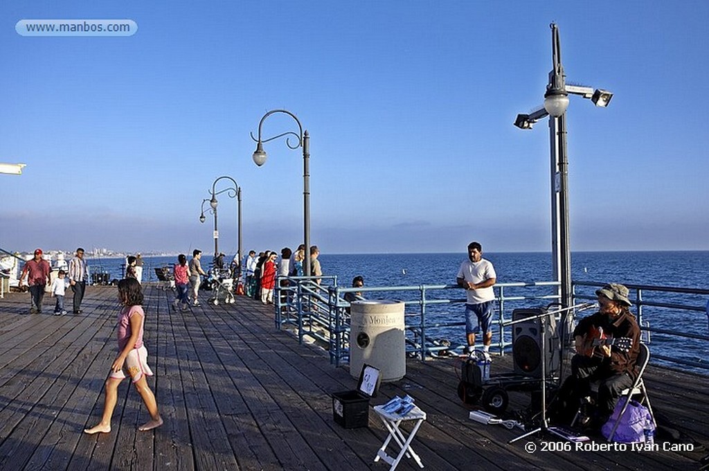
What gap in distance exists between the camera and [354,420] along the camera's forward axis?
5.60 meters

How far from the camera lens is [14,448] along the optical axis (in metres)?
5.27

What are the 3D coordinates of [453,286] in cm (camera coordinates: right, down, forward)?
(141, 73, 879)

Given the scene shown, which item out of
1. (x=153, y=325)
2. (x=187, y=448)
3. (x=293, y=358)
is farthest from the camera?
(x=153, y=325)

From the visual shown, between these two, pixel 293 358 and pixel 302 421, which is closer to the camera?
pixel 302 421

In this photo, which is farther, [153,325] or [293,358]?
[153,325]

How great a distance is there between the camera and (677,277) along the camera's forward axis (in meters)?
59.1

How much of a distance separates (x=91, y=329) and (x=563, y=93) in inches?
424

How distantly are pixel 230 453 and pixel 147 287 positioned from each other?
24045 mm

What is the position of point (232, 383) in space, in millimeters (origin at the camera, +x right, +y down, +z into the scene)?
(-1535, 1857, 7715)

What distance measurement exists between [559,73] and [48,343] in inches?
386

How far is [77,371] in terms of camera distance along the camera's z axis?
863 cm

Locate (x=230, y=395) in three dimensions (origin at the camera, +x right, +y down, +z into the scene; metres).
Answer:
(-1.43, 1.84, 7.05)

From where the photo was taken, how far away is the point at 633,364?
541cm

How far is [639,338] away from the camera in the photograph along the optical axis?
548 centimetres

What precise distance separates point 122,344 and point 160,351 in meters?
5.15

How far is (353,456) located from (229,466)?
97 cm

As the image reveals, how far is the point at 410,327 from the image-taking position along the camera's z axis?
8.74 metres

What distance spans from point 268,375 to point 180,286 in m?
9.11

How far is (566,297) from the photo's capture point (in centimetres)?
790

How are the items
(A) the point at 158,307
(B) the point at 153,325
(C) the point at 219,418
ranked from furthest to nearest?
(A) the point at 158,307 → (B) the point at 153,325 → (C) the point at 219,418

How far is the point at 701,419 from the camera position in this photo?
18.8ft

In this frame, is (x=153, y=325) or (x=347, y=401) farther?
(x=153, y=325)
